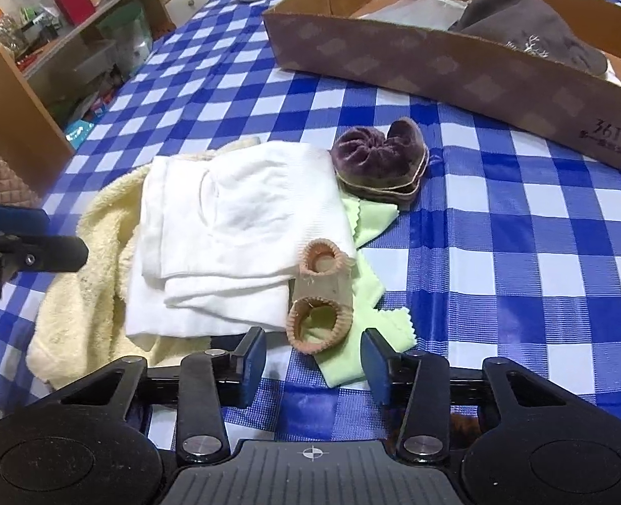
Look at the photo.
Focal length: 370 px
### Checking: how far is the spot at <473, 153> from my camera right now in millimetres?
236 mm

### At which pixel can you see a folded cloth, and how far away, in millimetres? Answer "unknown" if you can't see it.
<233, 225>, 185 mm

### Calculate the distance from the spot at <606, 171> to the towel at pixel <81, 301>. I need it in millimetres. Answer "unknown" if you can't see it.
372 mm

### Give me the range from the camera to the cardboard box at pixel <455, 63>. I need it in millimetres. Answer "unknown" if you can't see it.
233 mm

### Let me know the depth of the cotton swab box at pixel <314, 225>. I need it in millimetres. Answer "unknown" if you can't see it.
unknown

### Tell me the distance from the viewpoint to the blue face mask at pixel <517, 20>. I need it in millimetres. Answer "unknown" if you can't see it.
unknown

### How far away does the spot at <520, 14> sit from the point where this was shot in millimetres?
234 mm

